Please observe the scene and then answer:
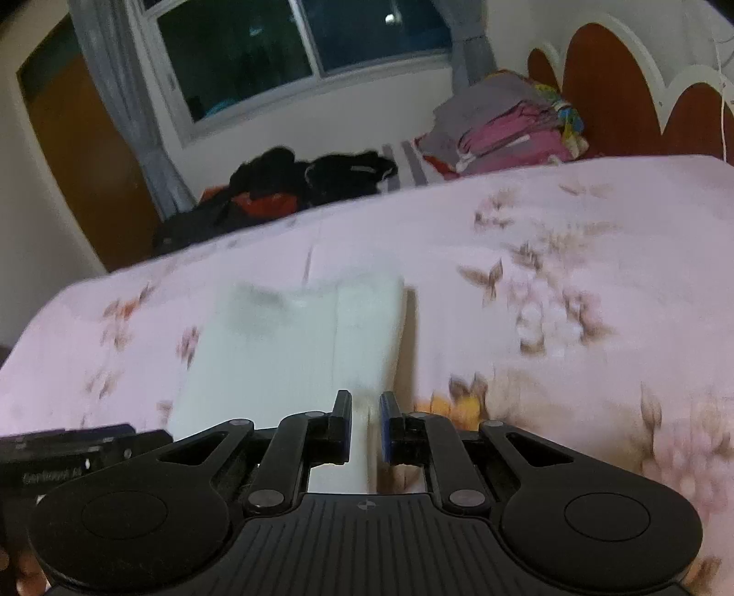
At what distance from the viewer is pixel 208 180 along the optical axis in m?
1.842

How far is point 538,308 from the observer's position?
282mm

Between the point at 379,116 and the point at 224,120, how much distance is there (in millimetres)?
905

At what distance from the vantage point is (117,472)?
0.175 feet

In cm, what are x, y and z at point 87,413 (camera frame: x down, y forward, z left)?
(12.5, 31.9, 35.5)

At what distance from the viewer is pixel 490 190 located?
0.443 metres

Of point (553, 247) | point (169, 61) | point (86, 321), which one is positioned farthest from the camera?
point (169, 61)

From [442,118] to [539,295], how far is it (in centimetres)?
143.5

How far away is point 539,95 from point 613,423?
1354 millimetres

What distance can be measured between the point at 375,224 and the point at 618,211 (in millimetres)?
336

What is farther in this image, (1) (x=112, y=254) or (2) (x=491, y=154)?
(1) (x=112, y=254)

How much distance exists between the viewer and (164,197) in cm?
174.0

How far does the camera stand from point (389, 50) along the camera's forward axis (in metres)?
1.446

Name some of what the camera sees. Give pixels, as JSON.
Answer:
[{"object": "window", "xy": [285, 55]}]

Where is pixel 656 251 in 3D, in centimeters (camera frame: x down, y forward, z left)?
(-7.3, 27.8, -33.1)

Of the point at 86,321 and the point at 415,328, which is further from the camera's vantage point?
the point at 86,321

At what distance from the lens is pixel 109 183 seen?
1.756 meters

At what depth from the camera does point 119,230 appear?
1995 millimetres
